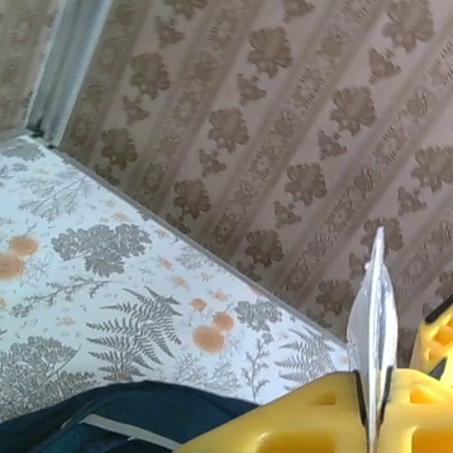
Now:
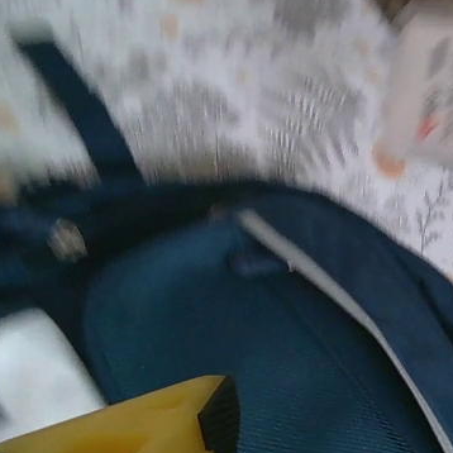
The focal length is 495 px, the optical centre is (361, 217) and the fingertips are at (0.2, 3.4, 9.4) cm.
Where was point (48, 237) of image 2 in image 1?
out of view
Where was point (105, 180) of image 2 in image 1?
out of view
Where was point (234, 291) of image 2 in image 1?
out of view
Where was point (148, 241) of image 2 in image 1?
out of view
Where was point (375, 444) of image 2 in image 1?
out of view
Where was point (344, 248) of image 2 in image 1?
[171, 413]
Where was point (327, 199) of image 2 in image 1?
[159, 384]
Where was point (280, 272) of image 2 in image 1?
[121, 445]
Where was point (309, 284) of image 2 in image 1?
[148, 445]
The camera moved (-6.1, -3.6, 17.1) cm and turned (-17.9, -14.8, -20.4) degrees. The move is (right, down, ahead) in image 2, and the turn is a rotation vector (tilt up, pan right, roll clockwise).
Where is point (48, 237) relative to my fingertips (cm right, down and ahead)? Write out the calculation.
Match in image 1: out of view, so can't triangulate
Depth ≈ 23.4 cm
Right of the camera ≈ -15.0 cm
Down from the camera ≈ 1.0 cm
Offset = (right, down, depth) − fingertips = (-15.0, 1.0, 23.4) − (0.2, 3.4, 9.4) = (-15.2, -2.4, 14.0) cm
Would closing now pinch that exact spot? no
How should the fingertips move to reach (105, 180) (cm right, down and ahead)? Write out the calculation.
Match in image 1: out of view, so can't triangulate
Depth ≈ 30.2 cm
Right of the camera ≈ -15.8 cm
Down from the camera ≈ -2.3 cm
Offset = (right, down, depth) − fingertips = (-15.8, -2.3, 30.2) − (0.2, 3.4, 9.4) = (-16.0, -5.7, 20.8) cm
Would closing now pinch that exact spot? no
